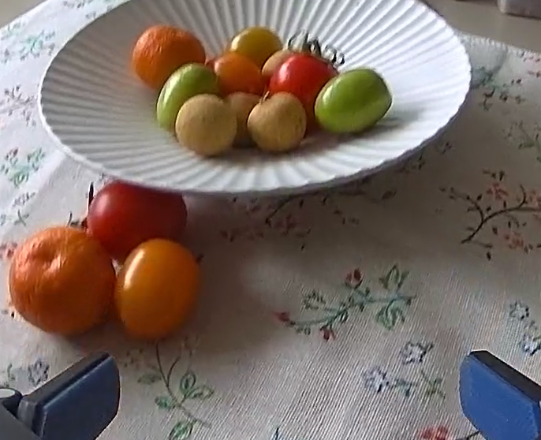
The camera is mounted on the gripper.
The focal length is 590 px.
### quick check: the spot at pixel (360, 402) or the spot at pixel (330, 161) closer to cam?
It's the spot at pixel (360, 402).

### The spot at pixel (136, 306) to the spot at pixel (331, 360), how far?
Straight line: 0.070 meters.

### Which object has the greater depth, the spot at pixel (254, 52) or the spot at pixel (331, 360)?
The spot at pixel (254, 52) is further.

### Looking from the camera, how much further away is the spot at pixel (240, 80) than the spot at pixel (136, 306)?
0.078 meters, approximately.

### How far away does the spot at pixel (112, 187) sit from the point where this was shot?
0.225 meters from the camera.

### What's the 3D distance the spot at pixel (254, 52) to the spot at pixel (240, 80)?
It's about 0.029 meters.

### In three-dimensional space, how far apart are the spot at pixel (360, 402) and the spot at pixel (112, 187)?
Straight line: 0.124 meters.

